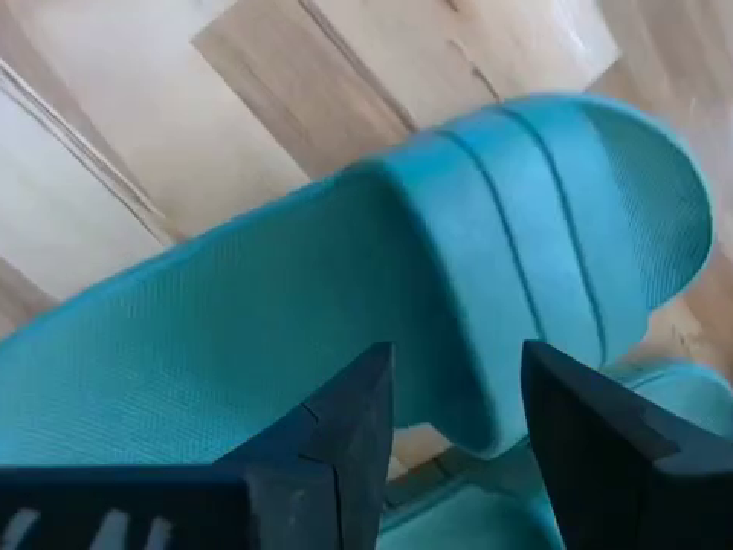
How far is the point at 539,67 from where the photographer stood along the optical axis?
0.20m

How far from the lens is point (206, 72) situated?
0.564 feet

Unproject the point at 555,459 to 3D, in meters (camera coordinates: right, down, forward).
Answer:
(0.033, 0.032, 0.084)

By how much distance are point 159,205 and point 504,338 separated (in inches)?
4.88

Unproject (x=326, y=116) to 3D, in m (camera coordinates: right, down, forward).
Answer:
(-0.014, -0.058, 0.183)

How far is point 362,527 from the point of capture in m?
0.07

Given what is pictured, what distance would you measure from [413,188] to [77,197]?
0.371 feet

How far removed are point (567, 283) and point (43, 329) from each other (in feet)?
0.54

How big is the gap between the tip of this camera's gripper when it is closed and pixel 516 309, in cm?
4.5

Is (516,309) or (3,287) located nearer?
(516,309)

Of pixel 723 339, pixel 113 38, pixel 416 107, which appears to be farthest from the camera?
pixel 723 339

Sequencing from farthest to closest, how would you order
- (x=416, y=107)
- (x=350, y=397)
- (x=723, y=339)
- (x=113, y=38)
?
(x=723, y=339) > (x=416, y=107) > (x=113, y=38) > (x=350, y=397)

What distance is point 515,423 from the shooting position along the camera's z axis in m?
0.15

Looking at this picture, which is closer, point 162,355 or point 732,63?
point 162,355

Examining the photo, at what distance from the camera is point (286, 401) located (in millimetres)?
177

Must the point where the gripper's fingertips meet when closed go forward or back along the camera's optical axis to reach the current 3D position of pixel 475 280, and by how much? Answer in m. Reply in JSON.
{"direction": "forward", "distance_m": 0.032}

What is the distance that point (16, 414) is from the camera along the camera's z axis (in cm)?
16.6

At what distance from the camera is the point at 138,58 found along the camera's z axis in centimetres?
16.7

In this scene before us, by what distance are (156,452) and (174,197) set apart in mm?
88

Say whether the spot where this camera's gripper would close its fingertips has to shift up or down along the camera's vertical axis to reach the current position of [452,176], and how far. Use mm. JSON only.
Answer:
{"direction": "up", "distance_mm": 46}

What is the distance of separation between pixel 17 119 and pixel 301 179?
88 mm

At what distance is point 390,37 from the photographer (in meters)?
0.18

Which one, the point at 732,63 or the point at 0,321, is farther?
the point at 732,63

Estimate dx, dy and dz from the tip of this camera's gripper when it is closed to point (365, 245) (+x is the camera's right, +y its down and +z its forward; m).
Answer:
(-0.021, -0.028, 0.053)

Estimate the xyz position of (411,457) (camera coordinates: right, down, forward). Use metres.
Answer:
(0.020, 0.081, 0.217)

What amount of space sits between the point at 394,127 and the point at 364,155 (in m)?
0.02

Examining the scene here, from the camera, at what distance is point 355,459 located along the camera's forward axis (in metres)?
0.07
